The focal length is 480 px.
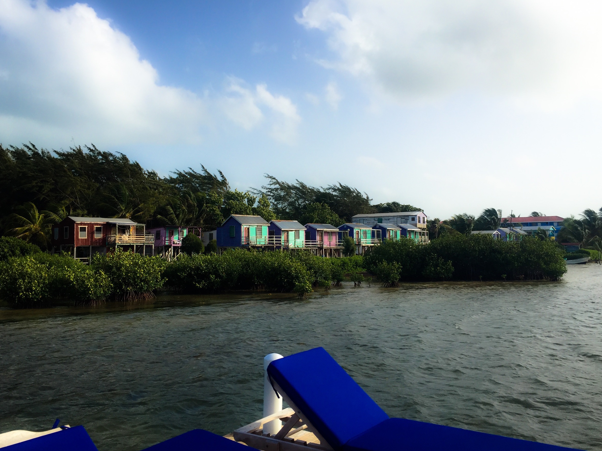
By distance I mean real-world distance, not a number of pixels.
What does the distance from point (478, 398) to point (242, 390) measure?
488cm

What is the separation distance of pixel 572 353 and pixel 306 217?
65.5 metres

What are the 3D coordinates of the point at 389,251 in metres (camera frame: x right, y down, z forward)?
(7.44, 2.22, 40.71)

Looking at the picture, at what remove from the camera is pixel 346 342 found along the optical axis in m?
15.6

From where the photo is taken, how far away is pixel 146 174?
224 ft

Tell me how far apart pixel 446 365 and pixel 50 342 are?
1231cm

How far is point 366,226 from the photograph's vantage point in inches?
2783

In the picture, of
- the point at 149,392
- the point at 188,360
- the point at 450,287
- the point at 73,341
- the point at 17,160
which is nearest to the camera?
the point at 149,392

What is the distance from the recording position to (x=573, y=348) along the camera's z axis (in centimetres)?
1450

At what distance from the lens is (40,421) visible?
8667 mm

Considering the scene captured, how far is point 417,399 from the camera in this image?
9.69 meters

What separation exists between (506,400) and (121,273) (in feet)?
68.6

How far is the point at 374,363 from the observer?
41.7 feet

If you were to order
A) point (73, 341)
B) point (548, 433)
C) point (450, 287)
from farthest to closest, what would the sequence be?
point (450, 287) → point (73, 341) → point (548, 433)

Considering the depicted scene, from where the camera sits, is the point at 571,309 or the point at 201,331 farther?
the point at 571,309

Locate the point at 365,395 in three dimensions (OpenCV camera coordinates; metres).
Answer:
(0.70, 1.85, 5.23)

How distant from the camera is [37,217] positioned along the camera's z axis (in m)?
46.2

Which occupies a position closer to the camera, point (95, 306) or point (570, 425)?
point (570, 425)

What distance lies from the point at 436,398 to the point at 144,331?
452 inches

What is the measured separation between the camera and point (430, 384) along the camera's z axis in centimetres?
1071

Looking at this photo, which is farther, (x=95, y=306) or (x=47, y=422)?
(x=95, y=306)

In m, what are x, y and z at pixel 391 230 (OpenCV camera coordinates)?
(13.45, 0.81, 71.44)

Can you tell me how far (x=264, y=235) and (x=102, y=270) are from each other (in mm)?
31444
